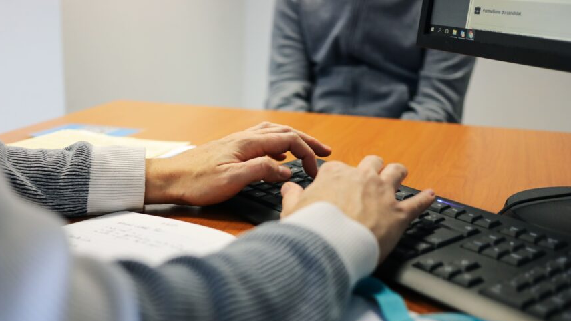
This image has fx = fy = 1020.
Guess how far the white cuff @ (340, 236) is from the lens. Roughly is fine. 81 cm
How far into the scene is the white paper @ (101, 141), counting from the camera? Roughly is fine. 134 cm
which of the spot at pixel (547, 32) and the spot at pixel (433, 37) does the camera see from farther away The spot at pixel (433, 37)
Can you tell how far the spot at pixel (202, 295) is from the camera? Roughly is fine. 73 cm
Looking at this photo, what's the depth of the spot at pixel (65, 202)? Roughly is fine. 106 cm
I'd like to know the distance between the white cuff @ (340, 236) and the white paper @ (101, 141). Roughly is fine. 60 cm
